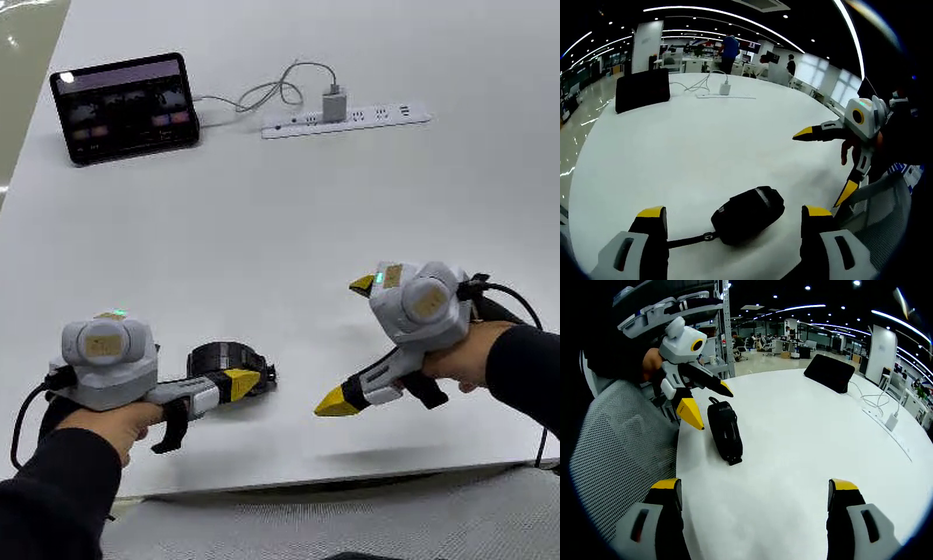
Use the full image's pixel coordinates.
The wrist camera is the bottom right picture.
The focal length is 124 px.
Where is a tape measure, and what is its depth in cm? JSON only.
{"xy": [725, 431], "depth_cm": 19.1}
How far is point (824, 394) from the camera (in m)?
0.40
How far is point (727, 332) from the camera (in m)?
0.77
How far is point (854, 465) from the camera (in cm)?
17.4
